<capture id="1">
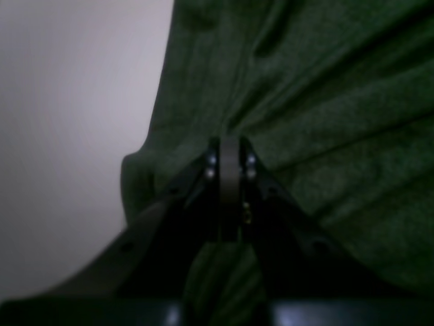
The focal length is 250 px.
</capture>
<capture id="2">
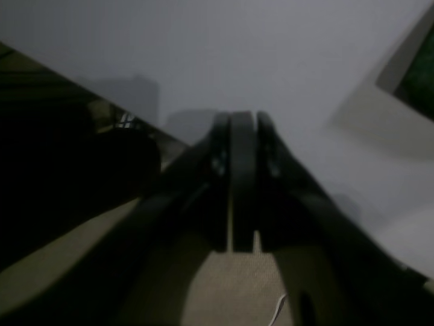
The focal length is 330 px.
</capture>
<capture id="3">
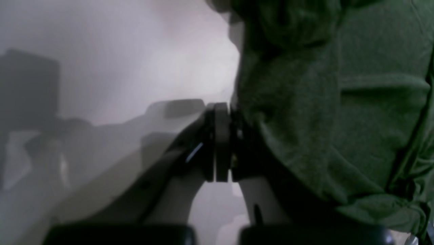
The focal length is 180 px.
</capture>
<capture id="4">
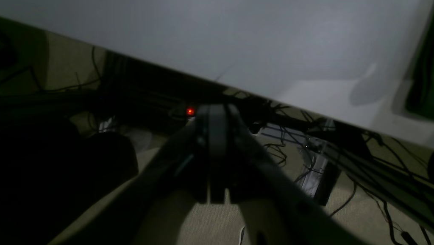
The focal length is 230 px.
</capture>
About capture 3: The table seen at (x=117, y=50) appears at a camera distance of 10.7 centimetres.
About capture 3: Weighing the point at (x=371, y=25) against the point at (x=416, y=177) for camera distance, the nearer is the point at (x=371, y=25).
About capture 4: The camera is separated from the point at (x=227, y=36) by 15.4 centimetres.
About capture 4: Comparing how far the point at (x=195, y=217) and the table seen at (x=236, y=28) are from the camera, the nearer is the table seen at (x=236, y=28).
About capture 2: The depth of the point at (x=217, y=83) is 16.2 centimetres.
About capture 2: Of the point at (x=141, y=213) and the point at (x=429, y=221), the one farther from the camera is the point at (x=429, y=221).
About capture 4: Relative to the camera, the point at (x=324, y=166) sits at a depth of 87.3 centimetres.
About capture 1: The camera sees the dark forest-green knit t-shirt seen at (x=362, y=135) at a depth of 12.5 centimetres.
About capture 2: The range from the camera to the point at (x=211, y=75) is 16.2 centimetres.
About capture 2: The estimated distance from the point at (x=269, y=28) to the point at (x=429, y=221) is 11.5 centimetres.
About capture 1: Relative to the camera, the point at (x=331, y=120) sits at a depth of 12.8 centimetres.
